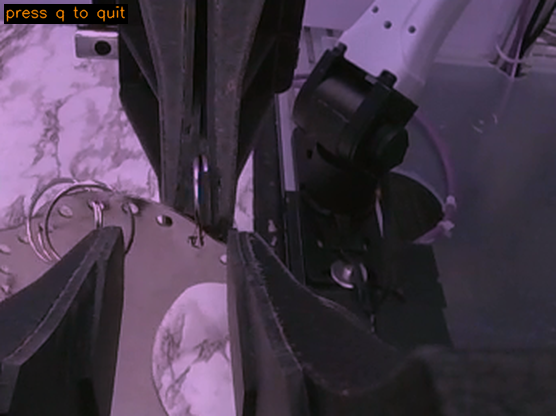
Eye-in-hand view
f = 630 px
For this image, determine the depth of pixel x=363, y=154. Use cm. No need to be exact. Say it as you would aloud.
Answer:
fifty centimetres
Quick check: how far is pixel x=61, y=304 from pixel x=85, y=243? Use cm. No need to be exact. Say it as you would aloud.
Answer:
four centimetres
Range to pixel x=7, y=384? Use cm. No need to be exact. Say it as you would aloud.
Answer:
seven centimetres
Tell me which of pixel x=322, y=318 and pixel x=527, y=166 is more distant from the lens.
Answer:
pixel x=527, y=166
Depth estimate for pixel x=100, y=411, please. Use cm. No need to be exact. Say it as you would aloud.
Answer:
twelve centimetres
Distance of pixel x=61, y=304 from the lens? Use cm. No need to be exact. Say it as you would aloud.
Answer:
nine centimetres
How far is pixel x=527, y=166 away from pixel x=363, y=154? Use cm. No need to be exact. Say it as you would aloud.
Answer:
twenty-seven centimetres
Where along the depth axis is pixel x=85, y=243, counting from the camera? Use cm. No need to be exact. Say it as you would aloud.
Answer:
thirteen centimetres
